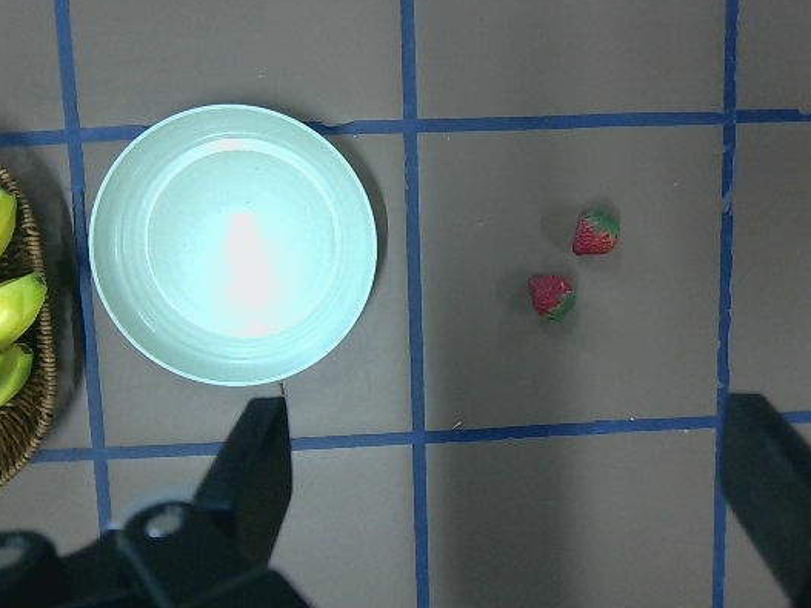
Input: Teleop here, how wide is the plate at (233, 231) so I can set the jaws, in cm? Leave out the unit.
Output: 19.4
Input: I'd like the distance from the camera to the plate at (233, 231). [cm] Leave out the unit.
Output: 51.5
